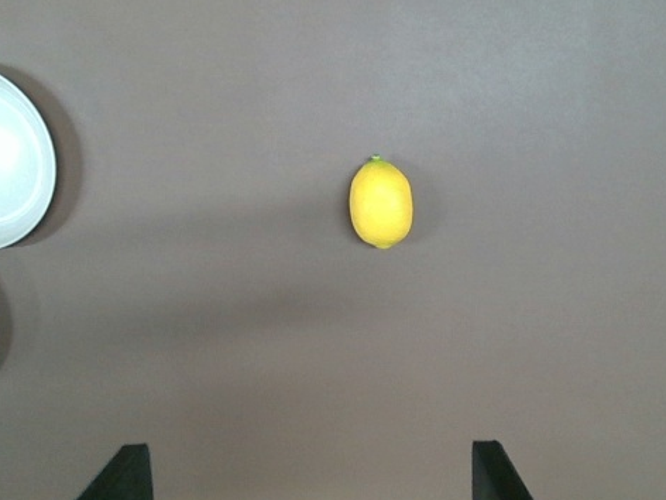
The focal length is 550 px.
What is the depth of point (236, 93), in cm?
55.9
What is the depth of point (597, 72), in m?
0.536
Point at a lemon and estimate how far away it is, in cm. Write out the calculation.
Pixel: (381, 191)
Endpoints: (381, 158), (381, 247)
Apparent size = 247 − 158 = 89 px
Actual size ≈ 8.6 cm
Depth = focal length × actual size ÷ apparent size = 550 × 8.6 ÷ 89 = 53.1 cm
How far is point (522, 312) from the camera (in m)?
0.591
